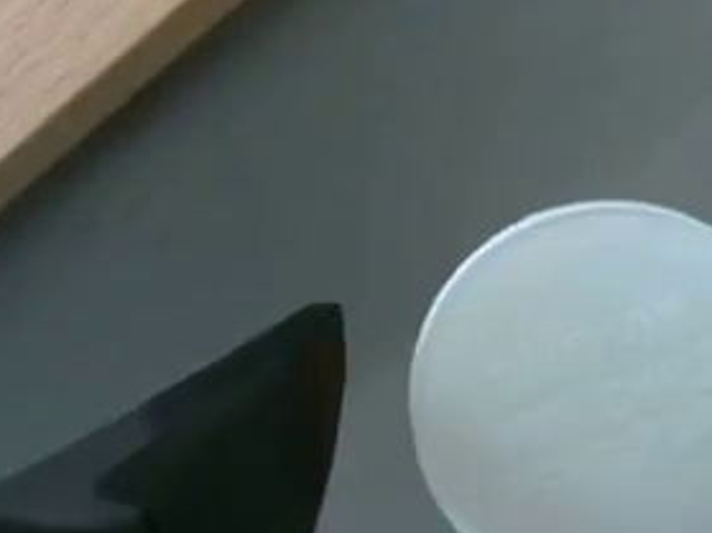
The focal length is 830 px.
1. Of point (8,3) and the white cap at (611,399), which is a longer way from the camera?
point (8,3)
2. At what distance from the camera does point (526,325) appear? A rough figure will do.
0.09m
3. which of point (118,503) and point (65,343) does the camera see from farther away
point (65,343)
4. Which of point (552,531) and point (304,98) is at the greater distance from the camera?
point (304,98)
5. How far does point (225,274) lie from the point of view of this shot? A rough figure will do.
0.18m
